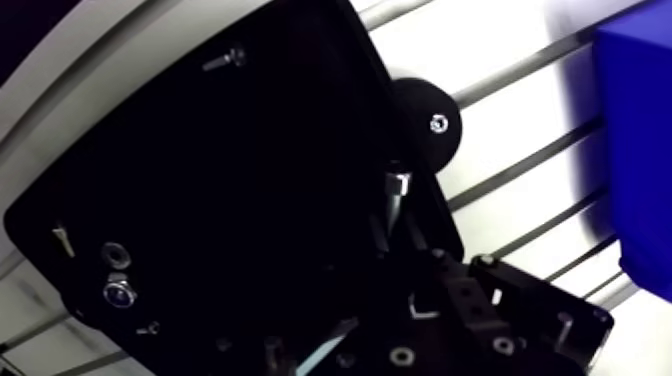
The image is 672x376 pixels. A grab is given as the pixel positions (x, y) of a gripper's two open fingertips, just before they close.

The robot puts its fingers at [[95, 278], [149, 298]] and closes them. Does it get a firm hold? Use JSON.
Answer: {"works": true}

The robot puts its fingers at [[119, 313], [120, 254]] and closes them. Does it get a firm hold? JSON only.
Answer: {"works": true}

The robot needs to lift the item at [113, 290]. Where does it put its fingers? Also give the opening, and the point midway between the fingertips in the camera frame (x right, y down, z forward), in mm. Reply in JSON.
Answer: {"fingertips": [[90, 270], [153, 302]], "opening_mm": 40, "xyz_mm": [-109, 52, 184]}

